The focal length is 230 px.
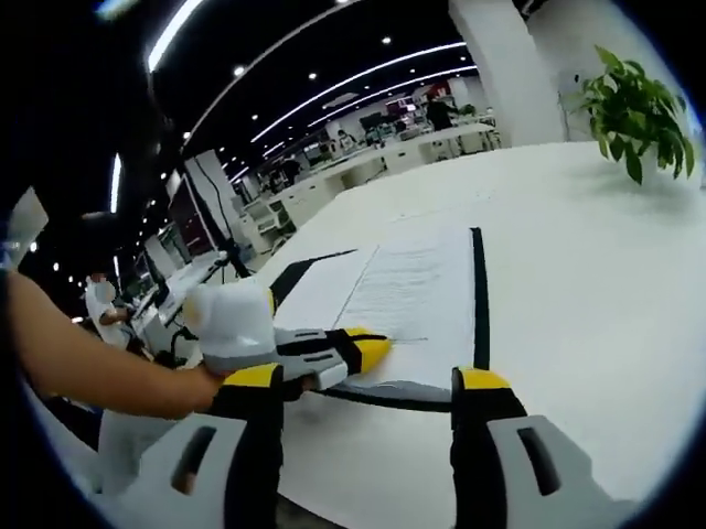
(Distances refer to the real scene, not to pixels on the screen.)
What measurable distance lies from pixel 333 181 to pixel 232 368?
2.844 metres

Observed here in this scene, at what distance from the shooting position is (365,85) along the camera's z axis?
4.729 metres

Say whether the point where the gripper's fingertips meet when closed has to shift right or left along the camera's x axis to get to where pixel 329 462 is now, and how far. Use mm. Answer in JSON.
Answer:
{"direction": "left", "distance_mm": 35}

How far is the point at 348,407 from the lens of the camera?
21.2 centimetres

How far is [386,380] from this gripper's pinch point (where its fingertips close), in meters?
0.098

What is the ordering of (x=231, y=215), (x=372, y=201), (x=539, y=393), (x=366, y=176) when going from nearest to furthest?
(x=539, y=393), (x=372, y=201), (x=366, y=176), (x=231, y=215)

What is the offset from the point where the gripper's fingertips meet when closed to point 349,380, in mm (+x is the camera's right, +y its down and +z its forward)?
(-18, 55, 101)

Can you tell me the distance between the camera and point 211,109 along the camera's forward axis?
236.1 cm

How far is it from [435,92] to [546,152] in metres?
6.135

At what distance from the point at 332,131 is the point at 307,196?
374.5 centimetres

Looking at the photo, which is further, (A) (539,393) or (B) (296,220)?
(B) (296,220)

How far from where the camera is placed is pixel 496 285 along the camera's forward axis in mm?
255

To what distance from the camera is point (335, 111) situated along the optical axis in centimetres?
504.9

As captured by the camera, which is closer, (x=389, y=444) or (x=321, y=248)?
(x=389, y=444)

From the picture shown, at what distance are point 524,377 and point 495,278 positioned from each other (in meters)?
0.145

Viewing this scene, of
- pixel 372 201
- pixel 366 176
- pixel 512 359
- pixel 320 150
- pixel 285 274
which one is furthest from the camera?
pixel 320 150

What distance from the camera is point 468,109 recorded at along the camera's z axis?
3930mm

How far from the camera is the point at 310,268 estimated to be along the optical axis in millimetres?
538

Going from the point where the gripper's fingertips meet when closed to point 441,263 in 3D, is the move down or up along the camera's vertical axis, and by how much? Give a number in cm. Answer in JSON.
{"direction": "up", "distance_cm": 7.1}

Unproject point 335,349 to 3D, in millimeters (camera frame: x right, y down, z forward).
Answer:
(-25, 76, 213)

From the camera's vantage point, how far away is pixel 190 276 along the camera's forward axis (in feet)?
1.884

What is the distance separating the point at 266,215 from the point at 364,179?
1644 millimetres

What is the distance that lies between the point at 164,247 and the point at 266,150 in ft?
11.565

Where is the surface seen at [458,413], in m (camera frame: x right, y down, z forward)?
(0.040, 0.059, 0.077)

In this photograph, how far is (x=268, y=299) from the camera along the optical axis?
0.559 ft

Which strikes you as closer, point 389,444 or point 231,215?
point 389,444

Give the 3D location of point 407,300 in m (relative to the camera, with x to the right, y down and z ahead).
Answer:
(0.059, 0.039, 0.296)
